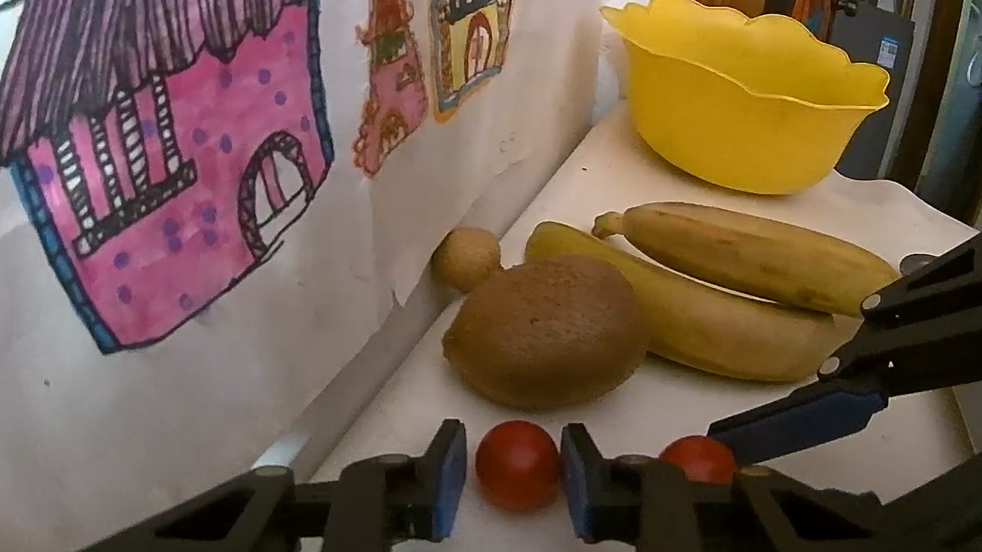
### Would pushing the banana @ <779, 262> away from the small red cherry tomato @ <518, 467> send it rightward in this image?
yes

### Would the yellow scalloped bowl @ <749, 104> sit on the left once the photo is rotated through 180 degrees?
yes

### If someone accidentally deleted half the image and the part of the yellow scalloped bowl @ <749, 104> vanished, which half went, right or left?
right

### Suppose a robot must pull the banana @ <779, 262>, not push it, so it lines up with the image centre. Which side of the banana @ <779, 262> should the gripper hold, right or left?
left

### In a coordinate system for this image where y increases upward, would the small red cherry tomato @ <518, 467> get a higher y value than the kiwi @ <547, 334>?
no

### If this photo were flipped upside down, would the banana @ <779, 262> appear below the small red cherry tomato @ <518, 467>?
yes

